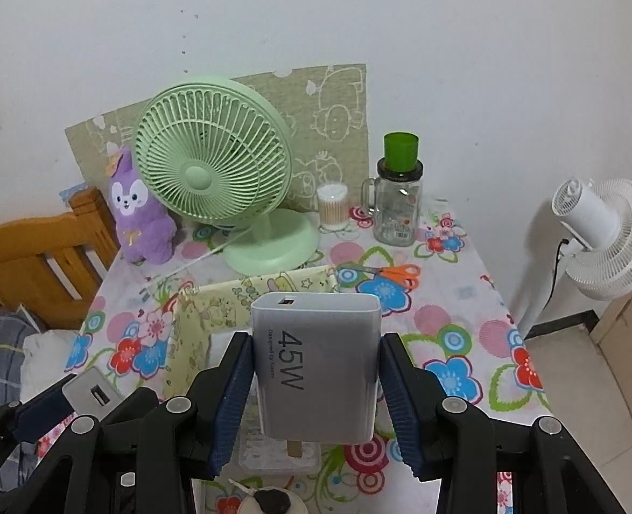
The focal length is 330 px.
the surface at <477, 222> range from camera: 71.9 cm
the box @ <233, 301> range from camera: 40.8 cm
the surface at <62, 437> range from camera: 5.5 cm
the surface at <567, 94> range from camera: 49.7 cm
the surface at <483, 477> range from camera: 5.1 cm
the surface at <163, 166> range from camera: 36.1 cm
